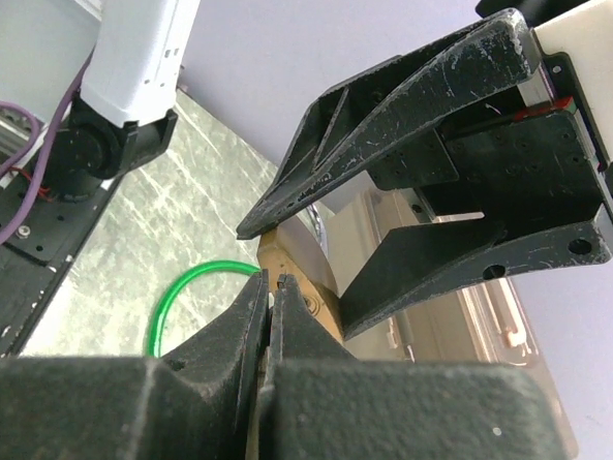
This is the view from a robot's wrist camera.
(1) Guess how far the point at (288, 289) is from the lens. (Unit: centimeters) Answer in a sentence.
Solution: The point at (288, 289) appears at a camera distance of 12.7 cm.
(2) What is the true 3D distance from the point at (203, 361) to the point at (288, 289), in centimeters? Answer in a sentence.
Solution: Going straight from the point at (203, 361) to the point at (288, 289) covers 5.2 cm.
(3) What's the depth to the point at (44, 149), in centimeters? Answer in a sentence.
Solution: The distance from the camera to the point at (44, 149) is 38.9 cm.
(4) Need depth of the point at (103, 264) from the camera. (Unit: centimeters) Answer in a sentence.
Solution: The distance between the lens and the point at (103, 264) is 46.4 cm.
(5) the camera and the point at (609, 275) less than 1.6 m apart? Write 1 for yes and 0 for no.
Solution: 1
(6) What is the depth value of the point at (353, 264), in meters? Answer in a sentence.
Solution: The distance from the camera to the point at (353, 264) is 0.678 m.
